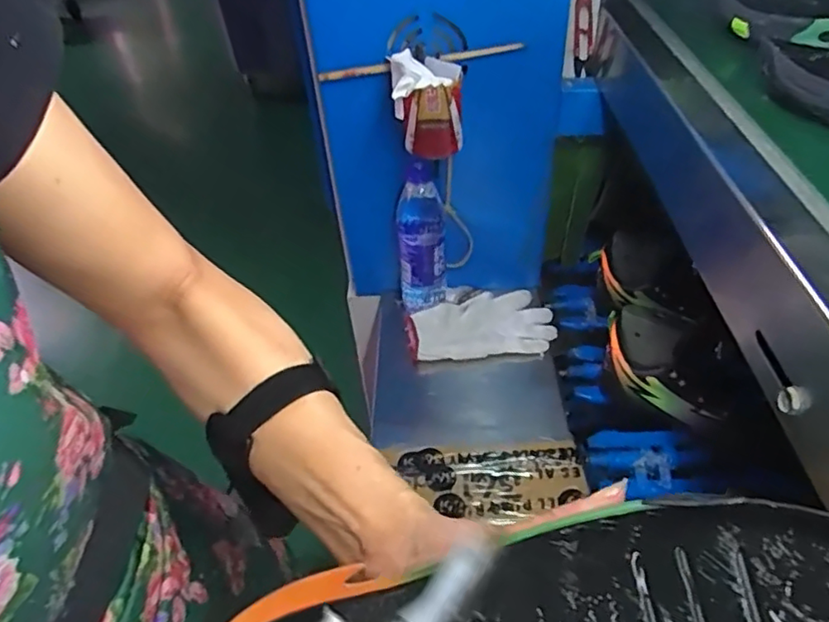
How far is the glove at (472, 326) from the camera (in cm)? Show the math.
Edge pixels: (406, 330), (554, 326)
Actual size ≈ 20.7 cm
Apparent size = √((554 - 406)² + (330 - 326)²) = 148 px
Focal length ≈ 590 px
Distance = focal length × actual size / apparent size = 590 × 20.7 / 148 = 82.5 cm
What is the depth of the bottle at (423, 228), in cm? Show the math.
Edge pixels: (414, 160), (426, 309)
Actual size ≈ 19.9 cm
Apparent size = √((426 - 414)² + (309 - 160)²) = 149 px
Distance = focal length × actual size / apparent size = 590 × 19.9 / 149 = 78.8 cm
